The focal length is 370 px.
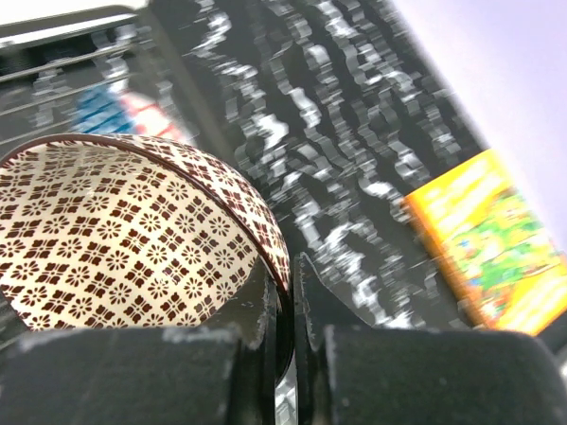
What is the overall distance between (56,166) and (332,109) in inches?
14.19

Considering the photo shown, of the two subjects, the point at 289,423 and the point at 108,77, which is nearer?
the point at 289,423

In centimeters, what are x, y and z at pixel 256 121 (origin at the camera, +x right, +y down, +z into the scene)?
(-2.9, -10.1, 41.5)

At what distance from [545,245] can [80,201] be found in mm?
480

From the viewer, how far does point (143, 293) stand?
168 mm

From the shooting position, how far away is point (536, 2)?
41.2cm

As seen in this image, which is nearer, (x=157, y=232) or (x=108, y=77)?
(x=157, y=232)

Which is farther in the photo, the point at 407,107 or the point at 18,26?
the point at 407,107

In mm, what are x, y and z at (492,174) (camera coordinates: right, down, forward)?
(251, -45, 436)

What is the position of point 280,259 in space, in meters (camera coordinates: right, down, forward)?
(-0.001, 0.014, 0.111)

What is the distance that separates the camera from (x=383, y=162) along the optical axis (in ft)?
1.436

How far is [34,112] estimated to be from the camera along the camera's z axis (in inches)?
14.24

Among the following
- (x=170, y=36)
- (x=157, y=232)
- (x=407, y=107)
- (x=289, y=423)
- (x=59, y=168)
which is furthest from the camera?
(x=407, y=107)

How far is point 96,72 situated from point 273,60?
196 mm

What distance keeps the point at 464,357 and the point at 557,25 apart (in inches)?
20.57

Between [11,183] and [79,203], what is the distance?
24 mm

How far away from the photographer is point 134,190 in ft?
0.493

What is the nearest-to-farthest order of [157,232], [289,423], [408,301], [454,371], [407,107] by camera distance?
[454,371] < [157,232] < [289,423] < [408,301] < [407,107]

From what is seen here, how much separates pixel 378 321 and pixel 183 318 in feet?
0.852

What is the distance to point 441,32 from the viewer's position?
0.520 metres

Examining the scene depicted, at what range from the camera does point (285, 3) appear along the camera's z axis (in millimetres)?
479

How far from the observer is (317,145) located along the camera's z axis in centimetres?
42.4

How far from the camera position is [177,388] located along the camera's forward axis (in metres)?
0.035
